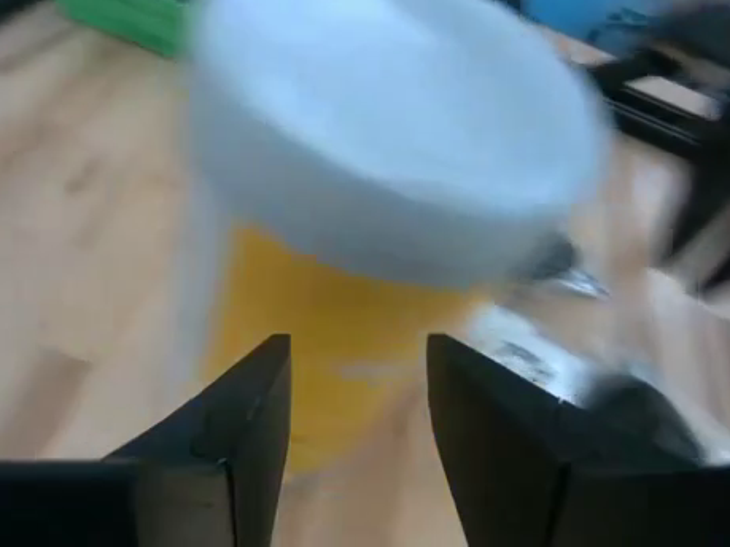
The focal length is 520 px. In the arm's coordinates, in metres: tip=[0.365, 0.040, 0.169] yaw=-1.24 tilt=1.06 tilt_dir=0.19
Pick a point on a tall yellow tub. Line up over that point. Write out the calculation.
Tall yellow tub: at (380, 151)
Spot straight below the gripper: (253, 541)
Error right in the picture ~ -0.007 m (as if seen from straight overhead; perspective puts the point's pixel right of the landing spot)
Error up in the picture ~ 0.022 m
Picture right, in the arm's axes = (cos(yaw), sin(yaw)) = (cos(-1.24), sin(-1.24)) = (0.325, -0.946)
Picture up, in the arm's axes = (-sin(yaw), cos(yaw)) = (0.946, 0.325)
Move = error right * picture right + error up * picture up = -0.007 * (0.325, -0.946) + 0.022 * (0.946, 0.325) = (0.019, 0.014) m
Target = tip + move = (0.365, 0.040) + (0.019, 0.014) = (0.384, 0.054) m
Length of the move = sqrt(0.019**2 + 0.014**2) = 0.024 m
Already lined up (within 0.02 m)? 0.024 >= 0.02, so no
